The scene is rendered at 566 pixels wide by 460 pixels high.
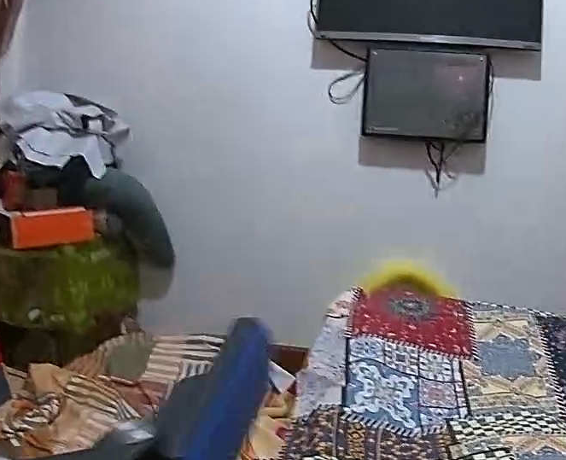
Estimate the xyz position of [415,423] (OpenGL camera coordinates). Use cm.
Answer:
(19.9, -31.6, -78.8)

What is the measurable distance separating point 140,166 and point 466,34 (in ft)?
4.151

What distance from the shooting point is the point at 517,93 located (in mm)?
1546

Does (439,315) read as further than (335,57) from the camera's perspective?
No

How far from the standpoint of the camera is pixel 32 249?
1.578 m

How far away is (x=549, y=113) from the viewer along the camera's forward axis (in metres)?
1.527

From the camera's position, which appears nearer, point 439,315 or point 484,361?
point 484,361

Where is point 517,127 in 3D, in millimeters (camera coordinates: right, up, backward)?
(758, 335, -1566)

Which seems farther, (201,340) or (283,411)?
(201,340)

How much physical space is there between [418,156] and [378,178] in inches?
6.05

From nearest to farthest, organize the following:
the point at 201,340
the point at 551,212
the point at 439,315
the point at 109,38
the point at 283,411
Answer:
the point at 283,411
the point at 439,315
the point at 201,340
the point at 551,212
the point at 109,38

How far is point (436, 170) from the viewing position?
166.8cm

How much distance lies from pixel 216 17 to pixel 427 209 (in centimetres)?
101.7

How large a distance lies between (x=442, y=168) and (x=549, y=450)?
118.5 cm

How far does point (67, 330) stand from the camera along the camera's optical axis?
1.621m

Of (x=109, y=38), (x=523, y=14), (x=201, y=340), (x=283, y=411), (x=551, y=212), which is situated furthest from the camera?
(x=109, y=38)

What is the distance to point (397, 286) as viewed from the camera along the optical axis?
1.778 m

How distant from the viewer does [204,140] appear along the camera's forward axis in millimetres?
1869

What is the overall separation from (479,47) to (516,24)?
144 mm

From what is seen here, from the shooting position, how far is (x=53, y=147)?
1.638 meters

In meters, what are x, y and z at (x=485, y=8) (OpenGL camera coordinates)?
(0.617, 0.707, -1.470)

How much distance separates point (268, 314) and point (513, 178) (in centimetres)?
99.7

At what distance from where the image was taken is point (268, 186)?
1835 millimetres
